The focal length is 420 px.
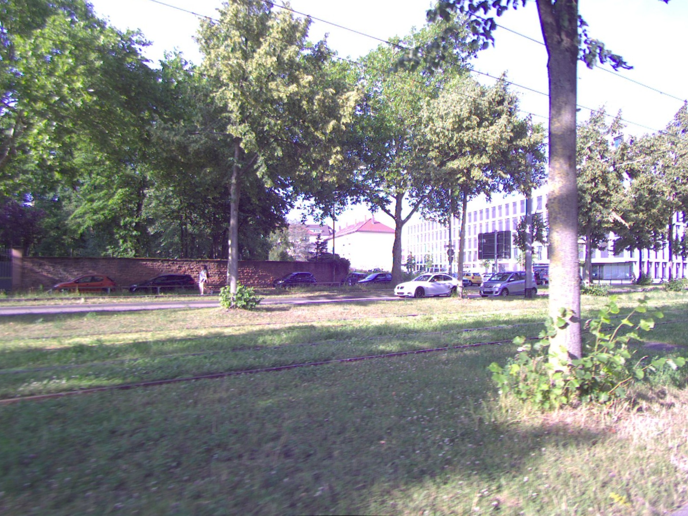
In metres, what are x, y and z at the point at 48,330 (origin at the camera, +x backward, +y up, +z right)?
(-9.09, -1.49, -6.34)

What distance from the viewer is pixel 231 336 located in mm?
7993

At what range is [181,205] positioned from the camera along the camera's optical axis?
35052mm

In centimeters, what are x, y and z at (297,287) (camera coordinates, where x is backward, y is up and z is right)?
(-2741, -187, -301)

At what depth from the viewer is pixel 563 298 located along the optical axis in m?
3.87

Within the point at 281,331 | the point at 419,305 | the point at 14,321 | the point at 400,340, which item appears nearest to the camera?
the point at 400,340

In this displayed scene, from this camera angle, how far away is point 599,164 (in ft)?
71.1

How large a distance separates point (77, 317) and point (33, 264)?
23.9 meters

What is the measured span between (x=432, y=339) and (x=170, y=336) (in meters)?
4.89

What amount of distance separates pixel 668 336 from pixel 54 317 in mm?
14565

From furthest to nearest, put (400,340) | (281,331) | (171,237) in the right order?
(171,237)
(281,331)
(400,340)

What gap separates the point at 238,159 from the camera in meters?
13.4

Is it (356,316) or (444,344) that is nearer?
(444,344)

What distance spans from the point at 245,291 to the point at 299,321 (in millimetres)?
3530

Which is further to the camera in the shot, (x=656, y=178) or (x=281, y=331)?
(x=656, y=178)

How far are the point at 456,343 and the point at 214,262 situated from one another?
31.2 m

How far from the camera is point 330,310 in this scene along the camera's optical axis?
1351 centimetres

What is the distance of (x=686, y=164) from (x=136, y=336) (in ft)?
103

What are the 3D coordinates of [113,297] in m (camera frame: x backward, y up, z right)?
(-18.93, -1.71, -10.30)

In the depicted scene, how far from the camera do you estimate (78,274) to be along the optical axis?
29165 millimetres

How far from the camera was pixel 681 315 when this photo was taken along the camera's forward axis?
42.2 feet

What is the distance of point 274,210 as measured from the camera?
3623cm

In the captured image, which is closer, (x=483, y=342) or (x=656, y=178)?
(x=483, y=342)
